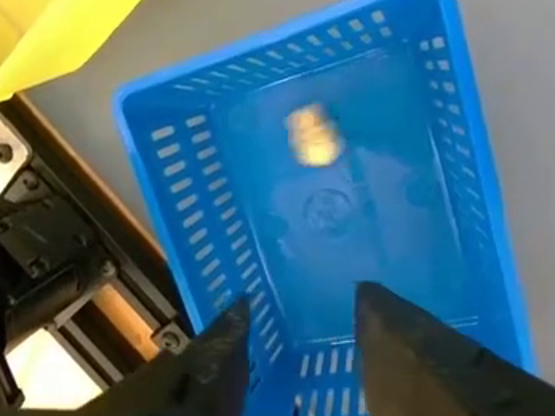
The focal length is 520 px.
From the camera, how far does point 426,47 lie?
0.182 m

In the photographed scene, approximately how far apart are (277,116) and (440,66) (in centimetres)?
7.3

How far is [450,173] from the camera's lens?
0.645 ft

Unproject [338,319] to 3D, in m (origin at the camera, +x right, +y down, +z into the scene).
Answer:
(0.027, 0.051, 0.238)

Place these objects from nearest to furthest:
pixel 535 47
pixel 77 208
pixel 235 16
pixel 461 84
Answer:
1. pixel 461 84
2. pixel 535 47
3. pixel 235 16
4. pixel 77 208

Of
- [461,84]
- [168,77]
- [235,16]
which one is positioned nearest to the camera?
[461,84]

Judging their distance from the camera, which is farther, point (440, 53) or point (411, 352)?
point (440, 53)

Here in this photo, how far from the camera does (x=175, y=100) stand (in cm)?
19.1

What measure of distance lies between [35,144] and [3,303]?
8.1 cm

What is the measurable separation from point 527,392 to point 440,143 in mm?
147

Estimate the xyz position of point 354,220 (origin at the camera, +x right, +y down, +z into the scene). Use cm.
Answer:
(3.2, 0.5, 22.3)

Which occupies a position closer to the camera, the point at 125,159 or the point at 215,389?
the point at 215,389

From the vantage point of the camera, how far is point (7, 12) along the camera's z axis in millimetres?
236

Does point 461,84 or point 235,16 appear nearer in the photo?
point 461,84

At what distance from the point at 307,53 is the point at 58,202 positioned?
13.0cm

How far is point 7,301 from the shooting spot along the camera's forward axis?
186 millimetres

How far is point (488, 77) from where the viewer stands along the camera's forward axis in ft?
0.657

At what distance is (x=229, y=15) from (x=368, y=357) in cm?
16.7

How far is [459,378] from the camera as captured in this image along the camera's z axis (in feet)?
0.220

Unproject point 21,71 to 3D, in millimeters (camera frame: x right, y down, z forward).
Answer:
(-93, -49, 181)

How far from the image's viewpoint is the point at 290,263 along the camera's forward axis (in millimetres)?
236

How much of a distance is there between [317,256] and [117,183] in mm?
105

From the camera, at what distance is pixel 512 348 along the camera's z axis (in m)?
0.173
